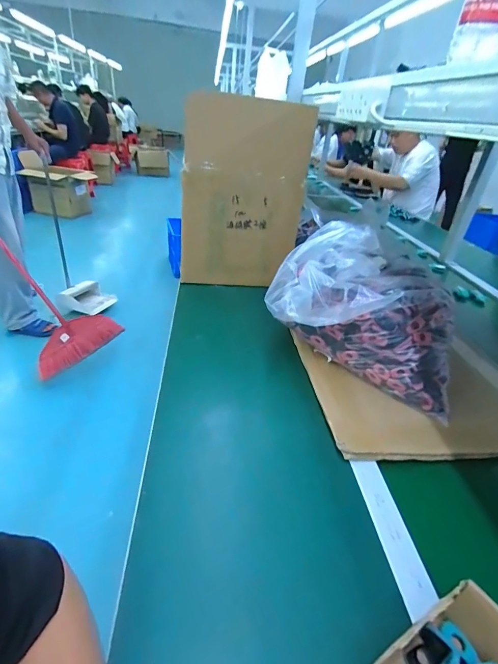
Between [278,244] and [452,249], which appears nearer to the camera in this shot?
[278,244]

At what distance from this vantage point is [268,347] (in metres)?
0.822

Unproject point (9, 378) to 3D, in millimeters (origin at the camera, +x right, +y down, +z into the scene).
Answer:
(-1133, 221, 1641)

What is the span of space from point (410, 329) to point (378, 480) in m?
0.259

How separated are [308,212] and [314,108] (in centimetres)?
40.4

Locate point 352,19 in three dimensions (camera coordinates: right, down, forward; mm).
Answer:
(479, -1445, 1602)

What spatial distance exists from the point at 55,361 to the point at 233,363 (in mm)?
1207

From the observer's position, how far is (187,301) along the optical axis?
0.940 m

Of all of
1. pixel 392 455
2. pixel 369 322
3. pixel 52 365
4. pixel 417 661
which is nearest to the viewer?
pixel 417 661

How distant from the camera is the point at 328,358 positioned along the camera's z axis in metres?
0.703

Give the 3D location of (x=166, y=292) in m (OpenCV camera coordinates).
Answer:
(-0.576, -0.276, 2.425)

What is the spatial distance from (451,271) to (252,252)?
908mm

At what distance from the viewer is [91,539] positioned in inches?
43.33

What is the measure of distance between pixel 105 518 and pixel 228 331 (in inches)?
32.06

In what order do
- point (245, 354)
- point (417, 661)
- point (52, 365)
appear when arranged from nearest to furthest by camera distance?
point (417, 661), point (245, 354), point (52, 365)

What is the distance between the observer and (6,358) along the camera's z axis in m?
1.689

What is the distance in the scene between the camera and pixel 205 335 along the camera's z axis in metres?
0.859

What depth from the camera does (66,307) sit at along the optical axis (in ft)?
7.215

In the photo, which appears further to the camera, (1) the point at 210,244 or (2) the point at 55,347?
(2) the point at 55,347

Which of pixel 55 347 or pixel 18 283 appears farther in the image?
pixel 18 283

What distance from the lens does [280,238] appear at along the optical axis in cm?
92.2

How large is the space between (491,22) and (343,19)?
1.738 m

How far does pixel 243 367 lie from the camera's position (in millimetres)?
793
